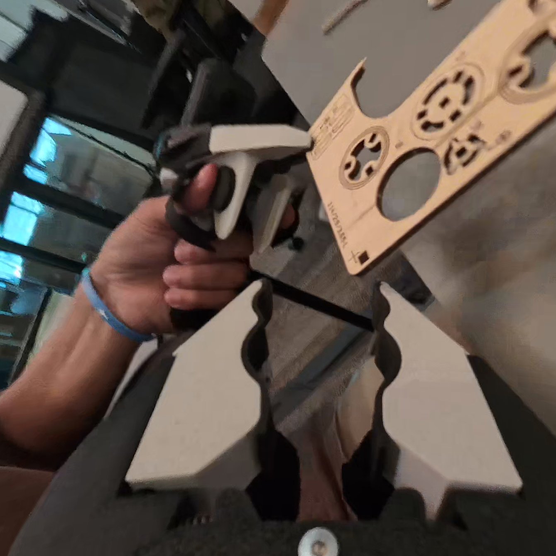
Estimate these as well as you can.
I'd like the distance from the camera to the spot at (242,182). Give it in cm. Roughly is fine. around 20 centimetres
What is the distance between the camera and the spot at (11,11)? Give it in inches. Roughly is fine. around 170 inches
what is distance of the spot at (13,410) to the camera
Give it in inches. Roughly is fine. around 11 inches
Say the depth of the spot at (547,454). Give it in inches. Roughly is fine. around 2 inches
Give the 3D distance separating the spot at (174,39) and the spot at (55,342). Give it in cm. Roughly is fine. around 79 centimetres
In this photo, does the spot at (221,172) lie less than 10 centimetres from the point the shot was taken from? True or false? false
